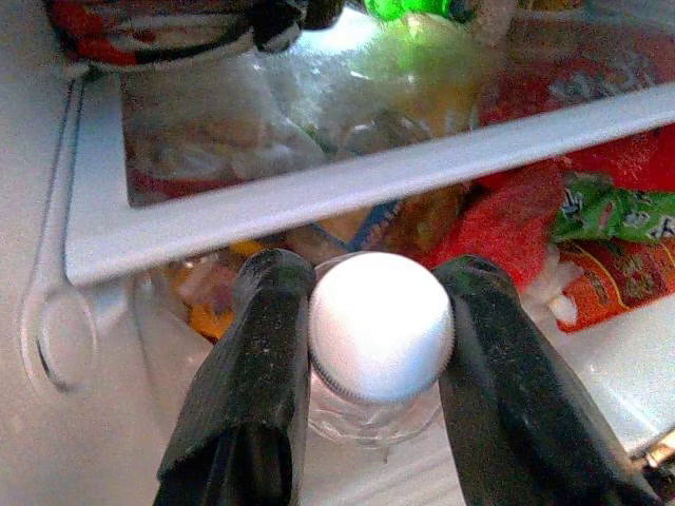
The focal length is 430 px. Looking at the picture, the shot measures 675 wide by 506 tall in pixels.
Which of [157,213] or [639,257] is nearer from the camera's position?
[157,213]

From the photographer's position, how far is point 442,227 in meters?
0.393

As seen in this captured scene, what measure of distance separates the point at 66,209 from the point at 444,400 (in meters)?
0.172

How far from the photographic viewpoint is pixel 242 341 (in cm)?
6.6

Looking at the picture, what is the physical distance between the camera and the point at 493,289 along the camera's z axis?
0.265 ft

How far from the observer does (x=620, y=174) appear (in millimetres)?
376

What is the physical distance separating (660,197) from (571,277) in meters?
0.102

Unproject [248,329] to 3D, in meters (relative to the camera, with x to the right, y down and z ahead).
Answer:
(-0.015, 0.012, 0.068)

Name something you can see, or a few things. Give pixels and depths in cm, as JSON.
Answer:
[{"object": "white cap", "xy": [380, 328], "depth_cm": 8.0}]

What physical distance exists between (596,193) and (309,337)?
39.3cm

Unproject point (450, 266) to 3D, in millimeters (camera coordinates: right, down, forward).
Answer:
(24, 3, 93)

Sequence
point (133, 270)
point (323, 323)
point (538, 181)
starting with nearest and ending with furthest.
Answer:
point (323, 323) < point (133, 270) < point (538, 181)

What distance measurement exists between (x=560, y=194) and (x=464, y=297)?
0.347 metres

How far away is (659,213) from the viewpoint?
1.272 feet

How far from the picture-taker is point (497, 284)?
0.273ft

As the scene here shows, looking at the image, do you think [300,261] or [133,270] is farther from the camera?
[133,270]

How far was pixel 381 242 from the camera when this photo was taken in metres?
0.385

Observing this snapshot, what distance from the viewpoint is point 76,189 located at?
196mm
